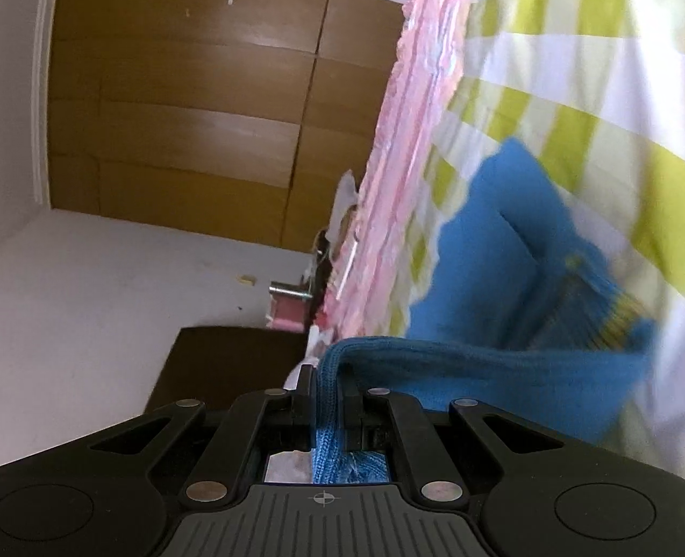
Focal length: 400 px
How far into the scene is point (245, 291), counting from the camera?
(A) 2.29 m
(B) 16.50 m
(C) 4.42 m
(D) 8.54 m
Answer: A
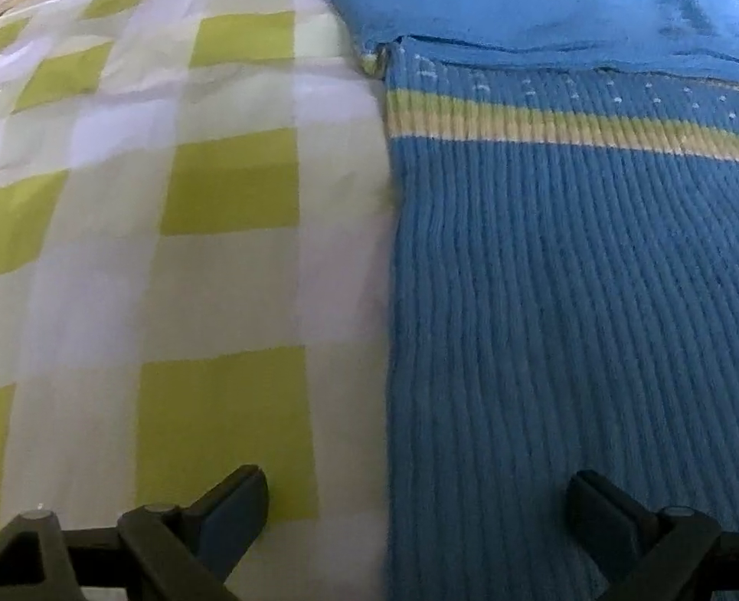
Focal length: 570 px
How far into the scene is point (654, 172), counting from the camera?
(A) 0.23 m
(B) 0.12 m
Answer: A
